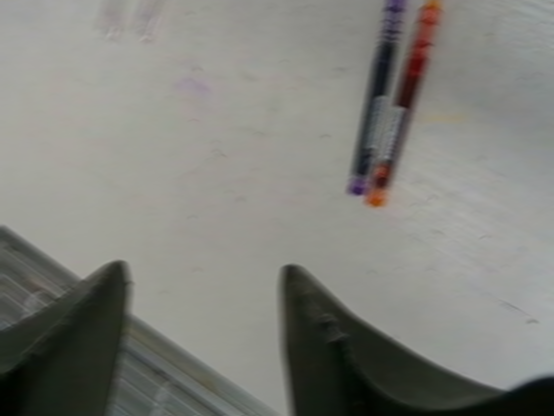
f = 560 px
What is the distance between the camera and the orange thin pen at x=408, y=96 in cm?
Approx. 30.6 cm.

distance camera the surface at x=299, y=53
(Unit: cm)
Approx. 33.2 cm.

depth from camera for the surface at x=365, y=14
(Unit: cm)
Approx. 31.3 cm.

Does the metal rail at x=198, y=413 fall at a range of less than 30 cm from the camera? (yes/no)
No.

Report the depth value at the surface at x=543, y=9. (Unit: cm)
Approx. 28.0 cm.

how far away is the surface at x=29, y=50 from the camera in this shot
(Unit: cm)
Approx. 41.5 cm.

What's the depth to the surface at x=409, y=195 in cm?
Approx. 32.6 cm.

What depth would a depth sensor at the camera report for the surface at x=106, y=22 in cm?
Approx. 38.0 cm.

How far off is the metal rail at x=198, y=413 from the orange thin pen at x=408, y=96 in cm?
Approx. 29.0 cm.

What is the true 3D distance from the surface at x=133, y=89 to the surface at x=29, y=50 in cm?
Approx. 10.2 cm.

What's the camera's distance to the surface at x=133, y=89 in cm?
Approx. 38.4 cm.

